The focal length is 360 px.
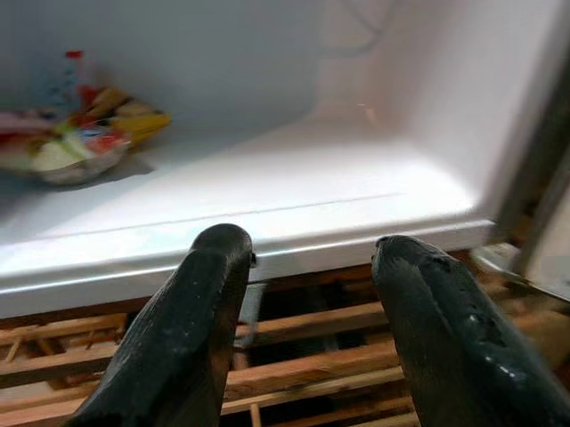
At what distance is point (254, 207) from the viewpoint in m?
0.251

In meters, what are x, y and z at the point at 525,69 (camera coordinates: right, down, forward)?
(0.130, -0.075, 0.194)

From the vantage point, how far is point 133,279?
0.216 meters

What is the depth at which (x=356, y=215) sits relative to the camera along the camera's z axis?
0.244m

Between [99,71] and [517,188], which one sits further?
[99,71]

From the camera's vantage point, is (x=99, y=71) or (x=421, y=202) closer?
(x=421, y=202)

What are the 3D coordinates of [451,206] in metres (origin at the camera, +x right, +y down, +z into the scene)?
(0.114, -0.001, 0.247)

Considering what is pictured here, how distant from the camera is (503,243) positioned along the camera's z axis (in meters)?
0.240

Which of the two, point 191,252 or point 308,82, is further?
point 308,82

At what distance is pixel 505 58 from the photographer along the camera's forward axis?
0.203 m

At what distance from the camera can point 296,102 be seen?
0.377 metres

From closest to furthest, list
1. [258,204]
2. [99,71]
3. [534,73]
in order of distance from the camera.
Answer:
[534,73] < [258,204] < [99,71]

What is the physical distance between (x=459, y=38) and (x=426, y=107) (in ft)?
0.183

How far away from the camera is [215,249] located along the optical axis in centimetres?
7.9

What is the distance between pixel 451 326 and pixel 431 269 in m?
0.013

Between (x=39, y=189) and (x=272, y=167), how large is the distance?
175mm

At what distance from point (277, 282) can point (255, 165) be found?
106mm

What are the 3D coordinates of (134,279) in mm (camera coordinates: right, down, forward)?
(-91, 43, 216)

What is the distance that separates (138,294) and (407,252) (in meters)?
0.188

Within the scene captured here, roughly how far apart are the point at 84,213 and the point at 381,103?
27.1 cm

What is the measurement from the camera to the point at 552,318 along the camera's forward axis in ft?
0.696

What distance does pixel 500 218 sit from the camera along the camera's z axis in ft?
0.780

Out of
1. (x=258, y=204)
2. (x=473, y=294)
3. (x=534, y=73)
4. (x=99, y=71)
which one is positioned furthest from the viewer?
(x=99, y=71)
